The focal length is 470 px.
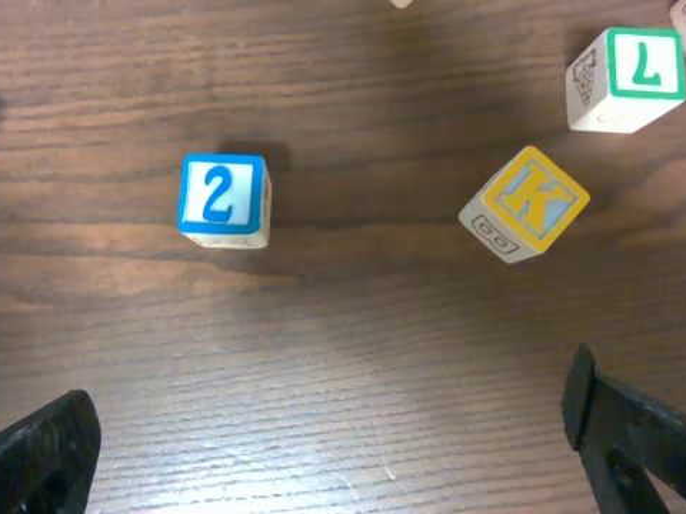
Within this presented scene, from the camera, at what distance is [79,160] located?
0.641 ft

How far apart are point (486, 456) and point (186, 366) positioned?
0.412 ft

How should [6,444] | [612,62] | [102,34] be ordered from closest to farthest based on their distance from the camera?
1. [6,444]
2. [612,62]
3. [102,34]

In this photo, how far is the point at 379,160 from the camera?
0.20 meters

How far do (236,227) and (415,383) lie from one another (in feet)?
0.31

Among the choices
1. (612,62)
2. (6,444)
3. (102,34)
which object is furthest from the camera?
(102,34)

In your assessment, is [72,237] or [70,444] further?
[72,237]

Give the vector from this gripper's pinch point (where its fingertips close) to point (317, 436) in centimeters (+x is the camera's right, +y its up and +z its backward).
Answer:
(-0.6, -3.7, -8.9)

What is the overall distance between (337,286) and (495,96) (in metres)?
0.11

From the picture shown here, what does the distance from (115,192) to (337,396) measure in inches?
5.02

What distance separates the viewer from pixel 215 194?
0.17 metres

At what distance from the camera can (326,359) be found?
0.19m

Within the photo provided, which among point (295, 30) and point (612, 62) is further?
point (295, 30)

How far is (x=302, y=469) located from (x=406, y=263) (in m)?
0.09

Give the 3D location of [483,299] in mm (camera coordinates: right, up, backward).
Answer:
(59, -18, -196)

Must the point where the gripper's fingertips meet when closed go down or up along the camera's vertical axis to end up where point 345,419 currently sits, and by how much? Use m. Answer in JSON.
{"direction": "down", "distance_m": 0.030}

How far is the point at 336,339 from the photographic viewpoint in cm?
19.0

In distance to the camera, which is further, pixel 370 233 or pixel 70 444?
pixel 370 233

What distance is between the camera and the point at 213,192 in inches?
6.50

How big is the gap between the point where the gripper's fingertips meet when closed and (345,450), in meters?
0.10

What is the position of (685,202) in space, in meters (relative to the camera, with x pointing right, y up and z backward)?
(0.150, 0.024, -0.208)

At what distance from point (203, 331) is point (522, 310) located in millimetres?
132

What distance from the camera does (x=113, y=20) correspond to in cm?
20.6

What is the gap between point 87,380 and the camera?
0.18m

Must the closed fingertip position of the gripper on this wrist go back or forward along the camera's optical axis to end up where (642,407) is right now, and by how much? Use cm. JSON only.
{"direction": "back", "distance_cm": 1.8}

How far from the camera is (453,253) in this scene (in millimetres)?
199

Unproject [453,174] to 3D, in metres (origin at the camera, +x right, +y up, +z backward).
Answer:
(0.048, 0.036, -0.204)
